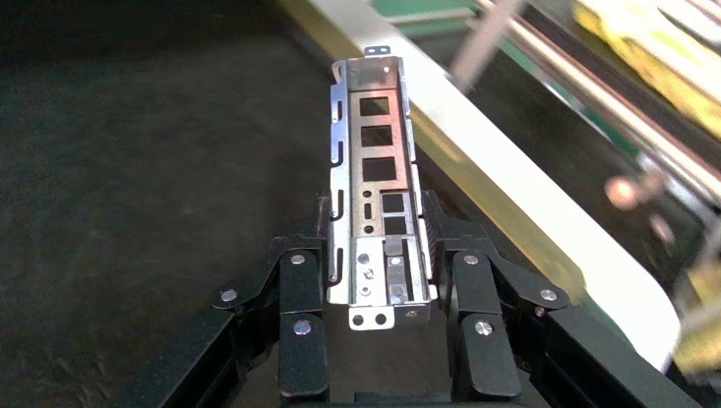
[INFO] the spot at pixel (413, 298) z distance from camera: 14 cm
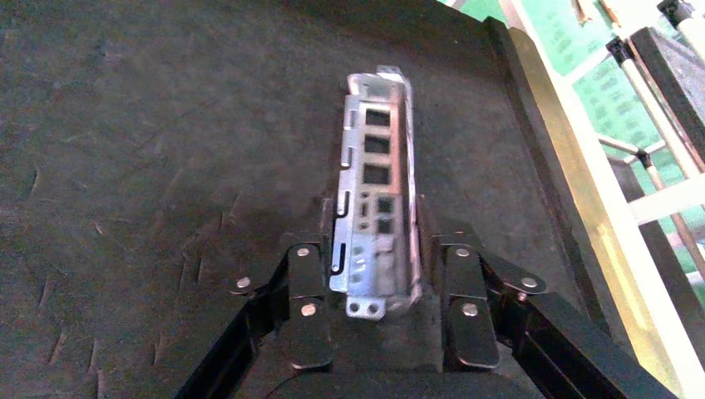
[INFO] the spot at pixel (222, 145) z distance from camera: 16 cm
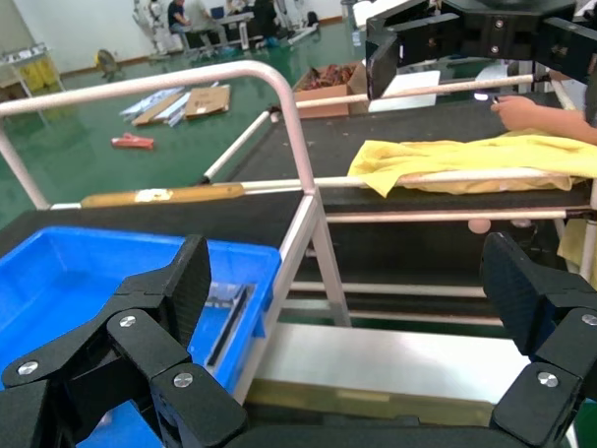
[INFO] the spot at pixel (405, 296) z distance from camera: 138 cm
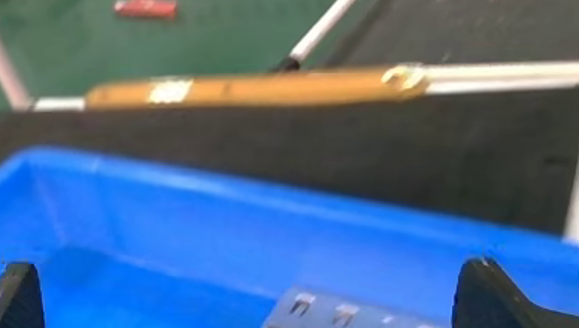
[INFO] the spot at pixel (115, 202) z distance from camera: 38 cm
